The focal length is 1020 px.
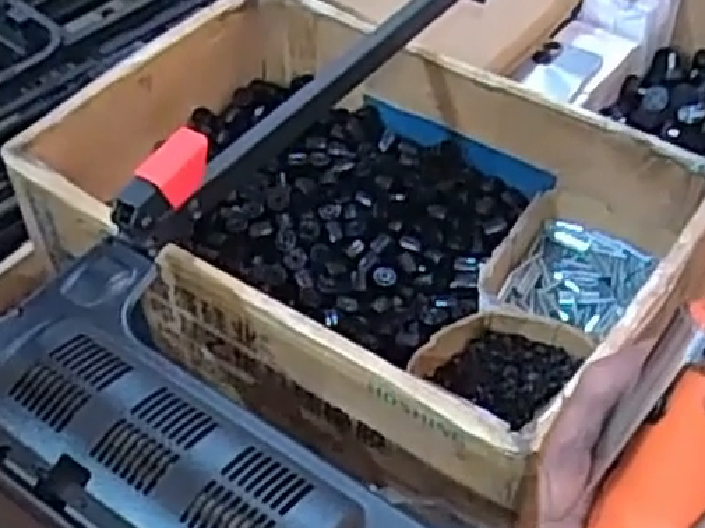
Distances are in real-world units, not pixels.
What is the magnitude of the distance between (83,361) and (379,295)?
34.5 centimetres

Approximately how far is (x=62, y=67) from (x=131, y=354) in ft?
3.911

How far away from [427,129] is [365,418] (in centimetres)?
37.9

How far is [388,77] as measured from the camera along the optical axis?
39.88 inches

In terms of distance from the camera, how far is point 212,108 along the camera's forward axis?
107.0 centimetres

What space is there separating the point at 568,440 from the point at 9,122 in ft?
5.063

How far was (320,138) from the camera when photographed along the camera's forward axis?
3.373 ft

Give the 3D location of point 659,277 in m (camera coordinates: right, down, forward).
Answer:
(0.224, 0.010, 0.739)

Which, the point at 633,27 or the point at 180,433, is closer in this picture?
the point at 180,433

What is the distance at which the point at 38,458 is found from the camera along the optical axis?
22.83 inches

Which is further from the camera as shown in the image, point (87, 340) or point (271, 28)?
point (271, 28)

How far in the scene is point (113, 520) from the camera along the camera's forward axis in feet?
1.839

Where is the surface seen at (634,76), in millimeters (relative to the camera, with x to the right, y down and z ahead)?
(311, -207, 1124)

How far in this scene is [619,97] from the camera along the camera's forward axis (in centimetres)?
108.5

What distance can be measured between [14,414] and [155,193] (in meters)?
0.190

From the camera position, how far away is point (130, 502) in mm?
560

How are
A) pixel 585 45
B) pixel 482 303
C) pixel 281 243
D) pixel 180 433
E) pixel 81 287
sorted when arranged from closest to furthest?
1. pixel 180 433
2. pixel 81 287
3. pixel 482 303
4. pixel 281 243
5. pixel 585 45

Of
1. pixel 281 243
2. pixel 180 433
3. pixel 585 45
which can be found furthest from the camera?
pixel 585 45

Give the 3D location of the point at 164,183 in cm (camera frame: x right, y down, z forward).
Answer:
(-13.2, -5.6, 72.1)

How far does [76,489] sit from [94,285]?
0.156 m

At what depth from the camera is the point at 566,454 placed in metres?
0.345

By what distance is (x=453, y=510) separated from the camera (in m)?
0.708

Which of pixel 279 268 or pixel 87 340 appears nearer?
pixel 87 340
